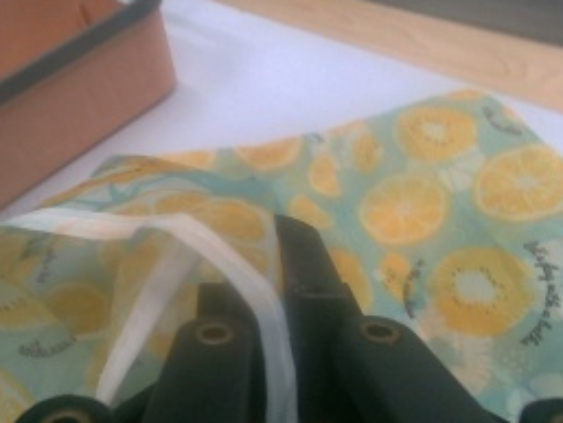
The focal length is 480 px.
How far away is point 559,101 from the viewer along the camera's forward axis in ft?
1.152

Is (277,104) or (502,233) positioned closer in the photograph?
(502,233)

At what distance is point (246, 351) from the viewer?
6.7 centimetres

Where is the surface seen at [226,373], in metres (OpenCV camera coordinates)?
(-0.007, 0.022, 0.063)

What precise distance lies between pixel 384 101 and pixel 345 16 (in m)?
0.148

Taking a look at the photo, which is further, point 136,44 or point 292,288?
point 136,44

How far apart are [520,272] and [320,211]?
0.102 metres

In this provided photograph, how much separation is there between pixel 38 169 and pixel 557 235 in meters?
0.318

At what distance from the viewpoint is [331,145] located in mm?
307

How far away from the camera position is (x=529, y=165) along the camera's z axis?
259 millimetres

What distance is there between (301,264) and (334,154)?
0.713 feet

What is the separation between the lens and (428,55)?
1.303ft

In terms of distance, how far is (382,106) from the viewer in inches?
13.61

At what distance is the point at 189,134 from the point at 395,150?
15.0 centimetres

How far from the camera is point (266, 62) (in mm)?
404

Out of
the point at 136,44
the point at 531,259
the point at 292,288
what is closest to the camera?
the point at 292,288

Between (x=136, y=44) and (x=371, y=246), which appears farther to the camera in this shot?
(x=136, y=44)

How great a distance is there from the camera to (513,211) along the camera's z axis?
0.245m

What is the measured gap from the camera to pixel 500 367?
0.671ft

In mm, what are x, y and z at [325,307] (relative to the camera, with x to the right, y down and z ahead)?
(7, 16, 80)

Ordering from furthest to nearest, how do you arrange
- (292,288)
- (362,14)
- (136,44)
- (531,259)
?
(362,14), (136,44), (531,259), (292,288)

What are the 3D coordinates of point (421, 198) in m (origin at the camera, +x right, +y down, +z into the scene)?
(0.075, -0.007, 0.271)

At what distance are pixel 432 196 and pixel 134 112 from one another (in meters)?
0.228
